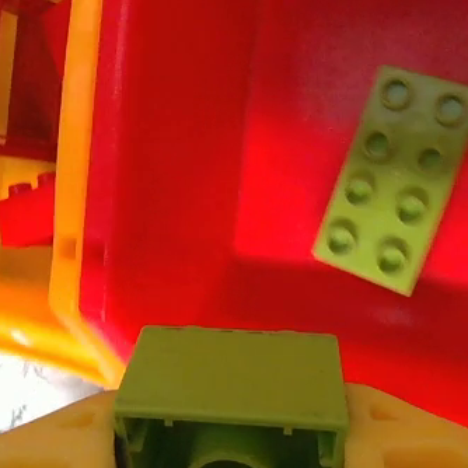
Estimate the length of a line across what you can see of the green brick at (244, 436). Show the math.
Actual span ~ 3.1 cm
Opposite edges: (115, 436), (345, 436)
Span in the image = 345 - 115 = 230 px
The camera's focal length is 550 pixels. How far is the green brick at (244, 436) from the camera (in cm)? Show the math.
Distance = focal length * actual span / span in the image = 550 * 3.1 / 230 = 7.4 cm
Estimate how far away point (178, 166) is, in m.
0.166
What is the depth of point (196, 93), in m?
0.171
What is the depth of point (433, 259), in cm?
17.8
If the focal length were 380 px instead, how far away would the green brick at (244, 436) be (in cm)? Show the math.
Distance = focal length * actual span / span in the image = 380 * 3.1 / 230 = 5.1 cm
